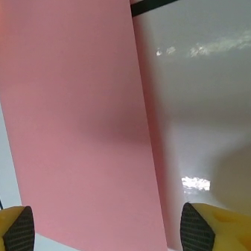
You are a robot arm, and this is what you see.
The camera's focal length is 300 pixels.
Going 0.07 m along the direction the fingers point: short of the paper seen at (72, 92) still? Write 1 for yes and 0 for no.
0

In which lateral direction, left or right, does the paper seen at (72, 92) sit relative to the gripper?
left

